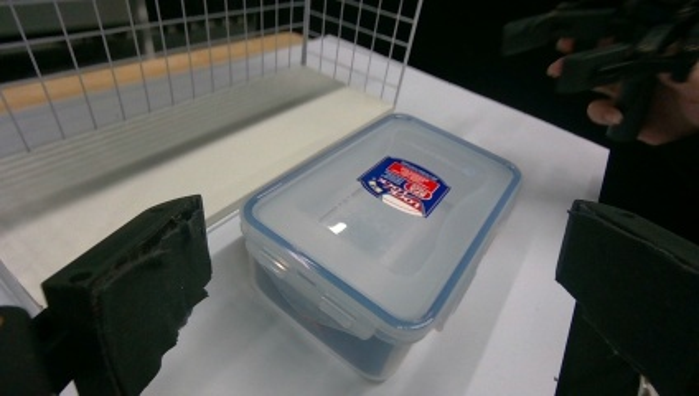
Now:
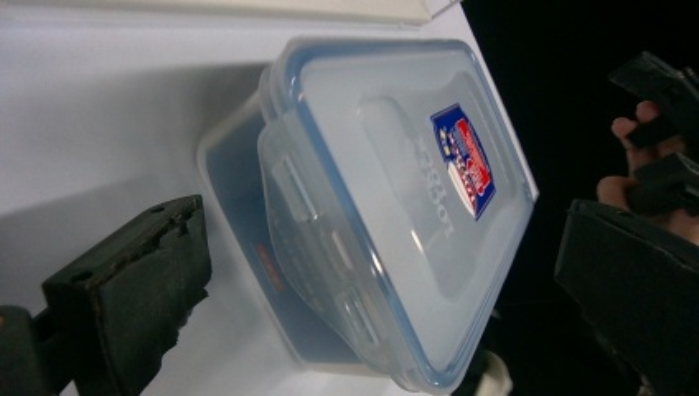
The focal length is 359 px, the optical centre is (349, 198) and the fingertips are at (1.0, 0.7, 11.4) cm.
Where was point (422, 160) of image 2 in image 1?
[354, 207]
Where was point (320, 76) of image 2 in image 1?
[268, 204]
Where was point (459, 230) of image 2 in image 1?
[406, 231]
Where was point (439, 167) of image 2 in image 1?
[371, 203]
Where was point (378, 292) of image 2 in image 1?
[338, 291]
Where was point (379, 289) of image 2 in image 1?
[338, 288]
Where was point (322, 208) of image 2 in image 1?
[286, 264]
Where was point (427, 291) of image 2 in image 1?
[383, 277]
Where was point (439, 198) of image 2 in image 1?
[376, 221]
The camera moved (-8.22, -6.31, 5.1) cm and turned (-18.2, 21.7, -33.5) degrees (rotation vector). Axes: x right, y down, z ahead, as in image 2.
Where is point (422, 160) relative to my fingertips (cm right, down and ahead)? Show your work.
In image 1: (354, 207)
Lens distortion: small
With the camera's turn undone = (354, 207) rotated by (18.2, -21.7, 33.5) degrees = (245, 51)
Shift in x = 245 - 422 = -177 px
Pixels from centre = 245 - 349 = -104 px
Depth = (focal length × move right - pixels from centre × move ahead) / shift = (359 × (-8.22) - (-104) × 5.1) / (-177) = (-2950.98 - (-530.4)) / (-177) = -2420.58 / (-177) = 13.7 cm
Right of the camera = (x - centre x) × depth / focal length = (422 - 349) × 13.7 / 359 = 2.8 cm
Down from the camera = (y - centre y) × depth / focal length = (160 - 198) × 13.7 / 359 = -1.5 cm
From the fingertips = (right, down, depth) - fingertips = (2.8, -1.5, 13.7) - (1.0, 0.7, 11.4) = (1.8, -2.2, 2.3) cm
Is that point where the fingertips would close? no
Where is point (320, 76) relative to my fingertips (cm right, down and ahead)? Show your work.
In image 1: (268, 204)
Lens distortion: small
With the camera's turn undone = (268, 204) rotated by (18.2, -21.7, 33.5) degrees = (150, -23)
Shift in x = 150 - 320 = -170 px
Pixels from centre = 150 - 349 = -199 px
Depth = (focal length × move right - pixels from centre × move ahead) / shift = (359 × (-8.22) - (-199) × 5.1) / (-170) = (-2950.98 - (-1014.9)) / (-170) = -1936.08 / (-170) = 11.4 cm
Right of the camera = (x - centre x) × depth / focal length = (320 - 349) × 11.4 / 359 = -0.9 cm
Down from the camera = (y - centre y) × depth / focal length = (76 - 198) × 11.4 / 359 = -3.9 cm
From the fingertips = (right, down, depth) - fingertips = (-0.9, -3.9, 11.4) - (1.0, 0.7, 11.4) = (-1.9, -4.6, 0.0) cm
Is that point where the fingertips would close? no
